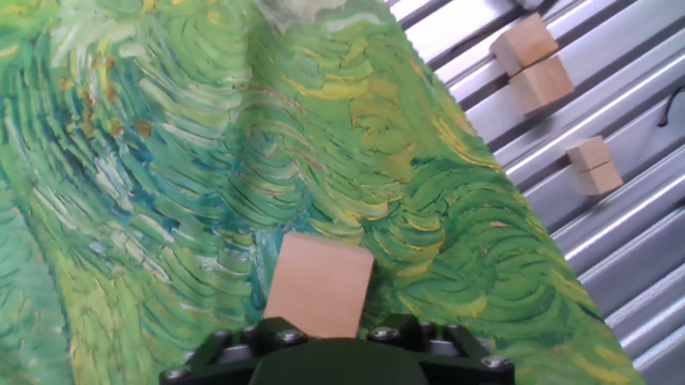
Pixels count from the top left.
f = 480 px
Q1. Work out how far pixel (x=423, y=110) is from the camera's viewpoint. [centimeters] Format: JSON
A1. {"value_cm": 38}

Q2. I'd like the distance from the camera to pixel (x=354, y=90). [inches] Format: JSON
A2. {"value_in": 15}

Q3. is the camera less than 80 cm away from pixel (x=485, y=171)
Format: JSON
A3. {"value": true}

